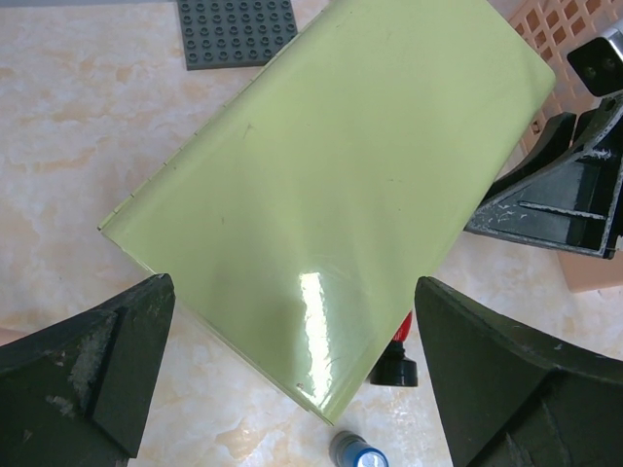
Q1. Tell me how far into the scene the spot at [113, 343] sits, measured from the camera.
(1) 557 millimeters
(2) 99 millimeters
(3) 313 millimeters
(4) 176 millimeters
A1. 2

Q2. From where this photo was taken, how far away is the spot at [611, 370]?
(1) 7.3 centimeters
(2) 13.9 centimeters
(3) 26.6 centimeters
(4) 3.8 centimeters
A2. 1

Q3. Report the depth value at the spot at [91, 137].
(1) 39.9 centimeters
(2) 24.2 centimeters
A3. 1

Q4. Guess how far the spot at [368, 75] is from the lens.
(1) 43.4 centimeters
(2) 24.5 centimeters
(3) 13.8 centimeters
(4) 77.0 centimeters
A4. 2

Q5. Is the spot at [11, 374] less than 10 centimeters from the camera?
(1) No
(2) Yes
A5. 2

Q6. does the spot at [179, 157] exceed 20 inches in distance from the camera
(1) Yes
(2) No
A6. 2

